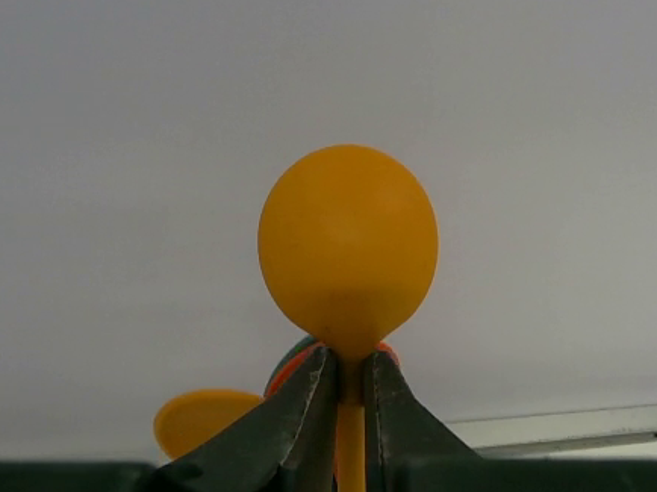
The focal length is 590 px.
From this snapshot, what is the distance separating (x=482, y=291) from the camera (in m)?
0.30

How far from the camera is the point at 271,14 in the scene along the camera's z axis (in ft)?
0.68

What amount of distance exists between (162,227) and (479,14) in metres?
0.15

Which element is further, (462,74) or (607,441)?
(607,441)

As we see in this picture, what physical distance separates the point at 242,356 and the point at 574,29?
0.22 metres

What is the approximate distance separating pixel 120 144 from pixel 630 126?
0.688 feet

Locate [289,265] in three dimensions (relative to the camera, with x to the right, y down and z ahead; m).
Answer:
(-0.008, 0.004, 0.125)

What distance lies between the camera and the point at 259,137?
0.780 ft

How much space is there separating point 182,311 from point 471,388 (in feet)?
0.60

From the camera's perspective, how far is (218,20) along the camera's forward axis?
20.9 cm

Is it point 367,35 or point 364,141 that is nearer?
point 367,35

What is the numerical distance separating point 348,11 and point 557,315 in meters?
0.21

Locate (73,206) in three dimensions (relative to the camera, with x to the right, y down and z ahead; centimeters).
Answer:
(-10.4, -1.6, 25.1)

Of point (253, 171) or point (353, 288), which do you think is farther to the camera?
point (253, 171)

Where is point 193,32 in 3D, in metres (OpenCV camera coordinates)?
(-0.045, -0.072, 0.210)

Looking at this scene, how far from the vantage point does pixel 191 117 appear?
23.0cm

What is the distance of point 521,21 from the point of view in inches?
8.53

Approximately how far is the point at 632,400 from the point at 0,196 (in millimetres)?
389

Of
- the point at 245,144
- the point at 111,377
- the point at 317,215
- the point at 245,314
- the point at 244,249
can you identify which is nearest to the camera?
the point at 317,215

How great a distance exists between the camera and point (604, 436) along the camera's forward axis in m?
0.37

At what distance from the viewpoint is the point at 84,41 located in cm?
20.9

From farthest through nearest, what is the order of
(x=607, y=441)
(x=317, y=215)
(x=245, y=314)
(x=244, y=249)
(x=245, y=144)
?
(x=607, y=441)
(x=245, y=314)
(x=244, y=249)
(x=245, y=144)
(x=317, y=215)

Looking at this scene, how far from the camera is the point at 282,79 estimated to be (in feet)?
0.73
